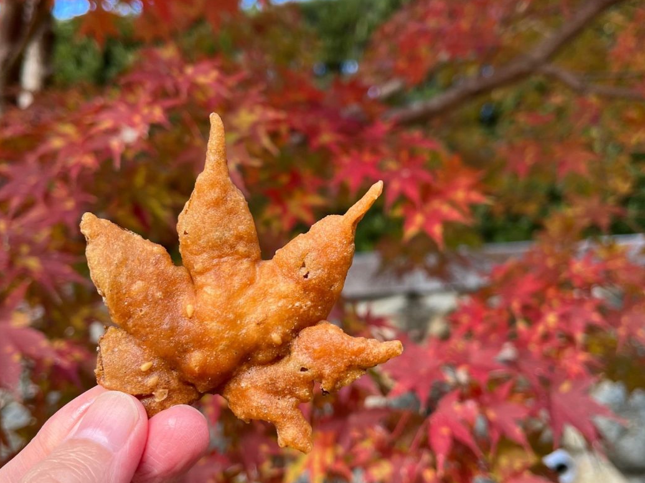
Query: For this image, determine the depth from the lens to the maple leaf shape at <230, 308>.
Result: roughly 0.14 metres
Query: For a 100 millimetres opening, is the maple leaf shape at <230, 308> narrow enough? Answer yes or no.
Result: yes
